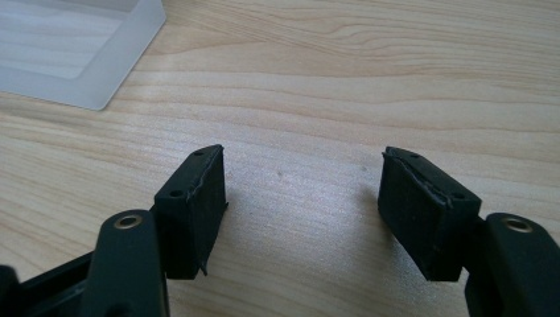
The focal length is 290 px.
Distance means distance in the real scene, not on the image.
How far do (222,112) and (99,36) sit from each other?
0.284 ft

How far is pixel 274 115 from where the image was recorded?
129mm

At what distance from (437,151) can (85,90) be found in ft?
0.493

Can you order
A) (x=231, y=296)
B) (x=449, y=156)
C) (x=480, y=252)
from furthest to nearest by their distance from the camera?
(x=449, y=156)
(x=231, y=296)
(x=480, y=252)

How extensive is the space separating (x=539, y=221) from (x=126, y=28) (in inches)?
7.43

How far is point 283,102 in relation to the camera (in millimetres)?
132

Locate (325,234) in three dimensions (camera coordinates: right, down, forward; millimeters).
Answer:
(17, 28, 104)

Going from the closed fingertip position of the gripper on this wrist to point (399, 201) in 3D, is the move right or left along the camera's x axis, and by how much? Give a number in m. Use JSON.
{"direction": "right", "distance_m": 0.025}

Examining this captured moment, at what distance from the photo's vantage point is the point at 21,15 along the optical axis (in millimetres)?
159

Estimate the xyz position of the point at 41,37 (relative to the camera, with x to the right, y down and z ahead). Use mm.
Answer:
(-126, -64, 151)

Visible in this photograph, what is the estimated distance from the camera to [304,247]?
0.101 meters

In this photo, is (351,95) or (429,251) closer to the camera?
(429,251)

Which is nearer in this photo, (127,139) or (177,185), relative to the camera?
(177,185)

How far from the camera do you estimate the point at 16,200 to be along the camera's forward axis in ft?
0.355

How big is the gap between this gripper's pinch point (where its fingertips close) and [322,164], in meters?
0.011

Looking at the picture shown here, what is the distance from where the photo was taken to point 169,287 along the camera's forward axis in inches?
3.68

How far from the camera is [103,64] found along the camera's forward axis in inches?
4.83

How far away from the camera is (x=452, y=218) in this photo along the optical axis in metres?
0.064

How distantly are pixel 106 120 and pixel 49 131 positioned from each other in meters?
0.024

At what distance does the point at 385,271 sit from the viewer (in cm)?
9.8

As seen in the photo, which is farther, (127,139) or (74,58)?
(74,58)

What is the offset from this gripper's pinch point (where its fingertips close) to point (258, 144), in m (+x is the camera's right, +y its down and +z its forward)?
(-0.018, -0.012, 0.009)

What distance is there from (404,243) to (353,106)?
7.1cm

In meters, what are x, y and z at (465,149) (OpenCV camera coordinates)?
(0.079, -0.004, 0.121)

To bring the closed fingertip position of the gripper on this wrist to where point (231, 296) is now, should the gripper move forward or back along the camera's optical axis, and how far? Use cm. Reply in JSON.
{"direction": "back", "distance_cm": 1.9}

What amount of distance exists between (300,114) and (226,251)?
6.6 centimetres

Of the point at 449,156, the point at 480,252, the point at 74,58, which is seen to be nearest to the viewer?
the point at 480,252
